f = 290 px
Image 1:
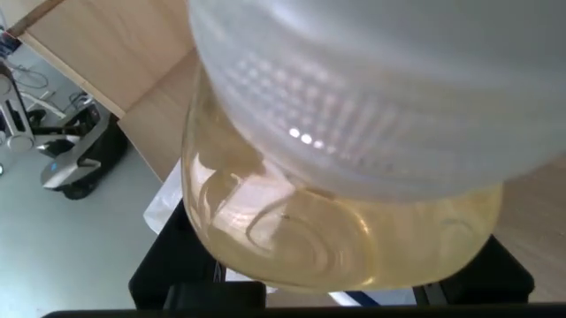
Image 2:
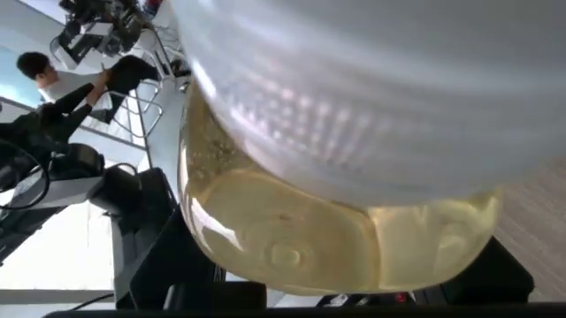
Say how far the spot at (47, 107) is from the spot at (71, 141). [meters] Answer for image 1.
They're about 0.69 m apart.
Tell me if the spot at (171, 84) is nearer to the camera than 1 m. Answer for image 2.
nope
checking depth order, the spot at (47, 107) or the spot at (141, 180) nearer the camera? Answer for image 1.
The spot at (141, 180) sits closer.
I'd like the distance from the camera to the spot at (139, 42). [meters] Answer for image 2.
It's about 1.67 m away.
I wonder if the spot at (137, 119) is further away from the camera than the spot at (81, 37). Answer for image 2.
yep
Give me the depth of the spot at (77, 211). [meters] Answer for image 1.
I'd say 1.65 m.
